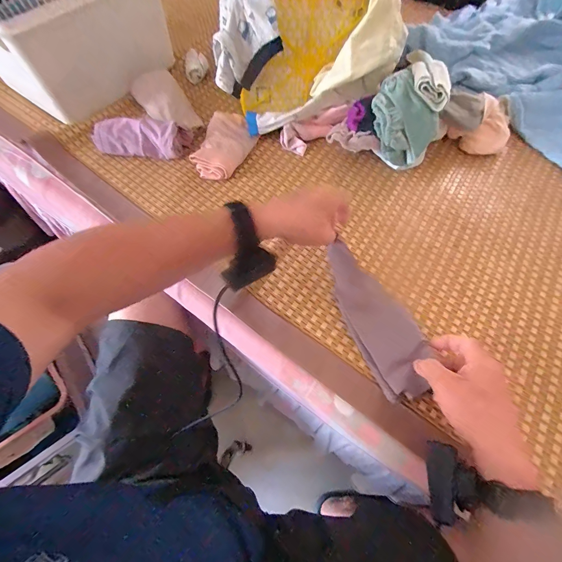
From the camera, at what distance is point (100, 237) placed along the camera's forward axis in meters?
0.28

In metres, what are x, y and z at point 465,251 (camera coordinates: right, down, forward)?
(0.322, -0.051, 0.505)

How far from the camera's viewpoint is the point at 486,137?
61.4cm

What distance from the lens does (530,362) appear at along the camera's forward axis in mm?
423

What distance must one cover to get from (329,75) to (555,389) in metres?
0.63

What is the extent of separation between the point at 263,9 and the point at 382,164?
0.34m

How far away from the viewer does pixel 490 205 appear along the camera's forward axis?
1.843 feet

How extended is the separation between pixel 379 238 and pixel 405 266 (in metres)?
0.07

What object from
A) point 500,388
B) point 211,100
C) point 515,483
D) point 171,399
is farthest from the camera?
point 211,100

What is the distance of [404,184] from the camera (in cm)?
57.8

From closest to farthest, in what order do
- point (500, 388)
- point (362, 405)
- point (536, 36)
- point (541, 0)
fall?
point (500, 388) → point (362, 405) → point (536, 36) → point (541, 0)

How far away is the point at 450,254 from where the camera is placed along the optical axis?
19.79 inches

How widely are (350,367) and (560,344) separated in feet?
1.07

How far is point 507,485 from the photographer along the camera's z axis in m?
0.27

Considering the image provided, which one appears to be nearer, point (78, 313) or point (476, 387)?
point (78, 313)

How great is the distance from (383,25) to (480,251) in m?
0.42

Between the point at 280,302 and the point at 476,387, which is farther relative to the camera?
the point at 280,302

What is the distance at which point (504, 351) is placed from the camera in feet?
1.42

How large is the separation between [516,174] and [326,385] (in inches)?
23.66

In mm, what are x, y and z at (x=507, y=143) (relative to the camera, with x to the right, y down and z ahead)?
(504, -307, 645)

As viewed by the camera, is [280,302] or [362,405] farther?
[280,302]

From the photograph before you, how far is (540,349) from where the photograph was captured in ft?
1.42

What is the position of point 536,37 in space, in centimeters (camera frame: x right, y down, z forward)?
(69.8, -66.5, 79.0)
